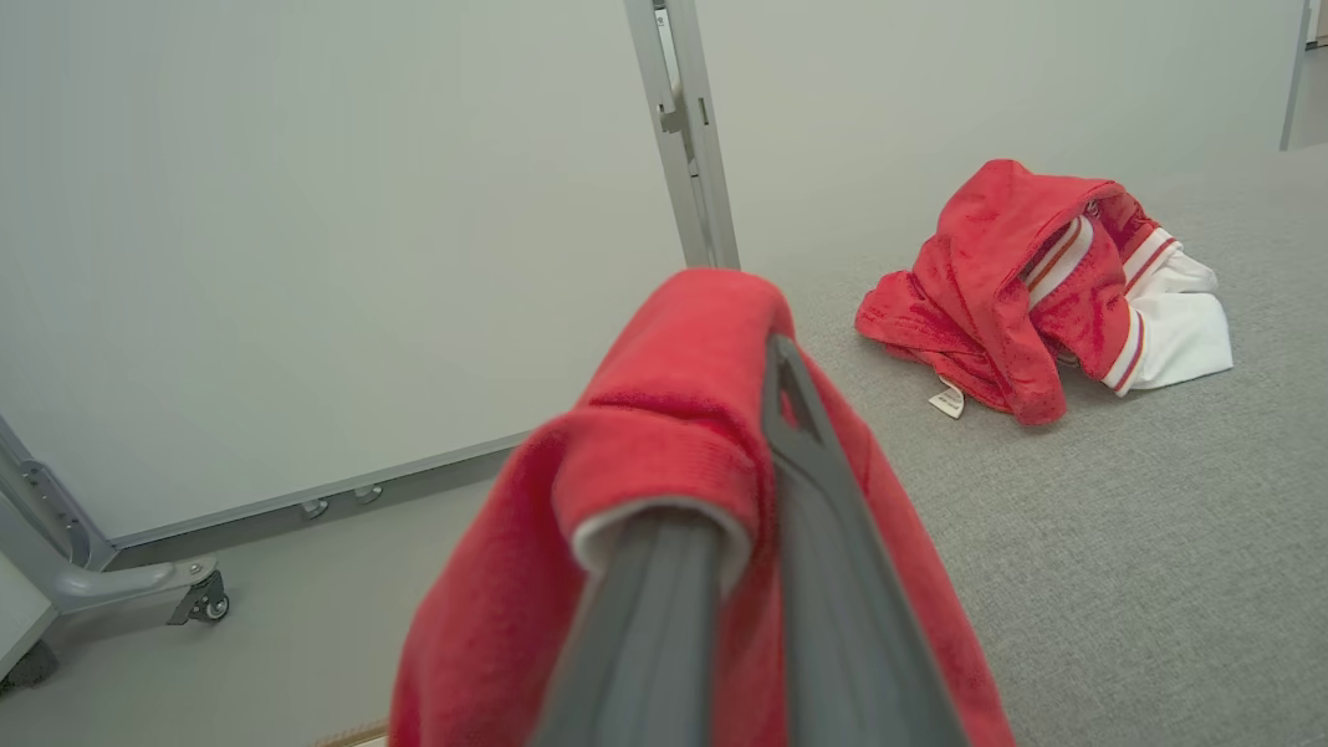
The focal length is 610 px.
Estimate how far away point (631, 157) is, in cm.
81.4
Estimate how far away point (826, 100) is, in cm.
82.8
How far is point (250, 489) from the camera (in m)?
0.89
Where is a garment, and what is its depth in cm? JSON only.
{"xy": [1051, 279], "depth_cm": 34.1}
